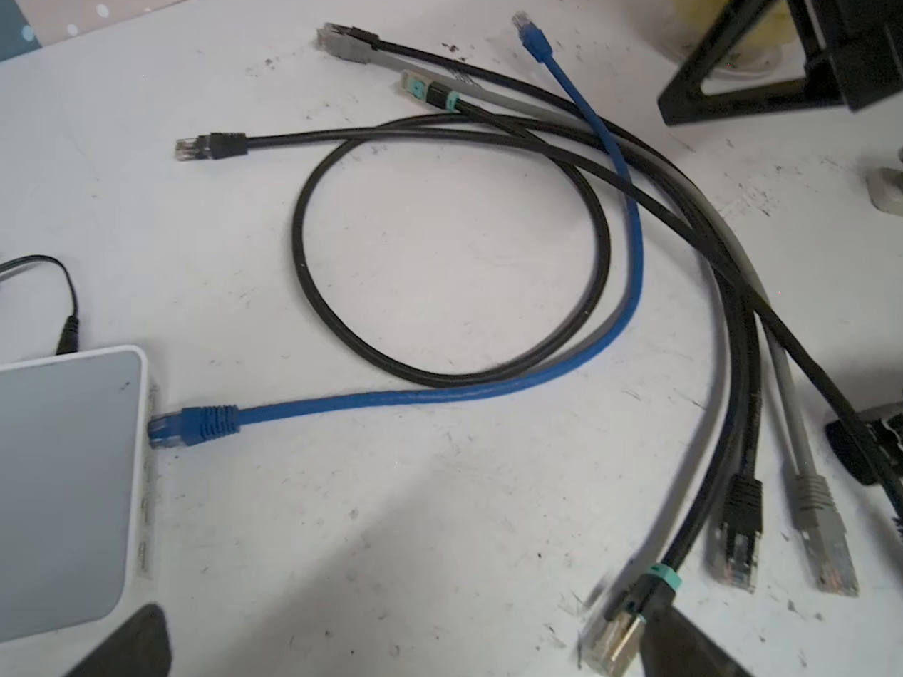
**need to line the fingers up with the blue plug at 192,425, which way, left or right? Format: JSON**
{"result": "left"}

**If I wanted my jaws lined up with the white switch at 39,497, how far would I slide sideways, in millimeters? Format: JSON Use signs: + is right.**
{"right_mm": -130}

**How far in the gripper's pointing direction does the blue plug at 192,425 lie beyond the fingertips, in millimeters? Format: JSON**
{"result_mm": 104}

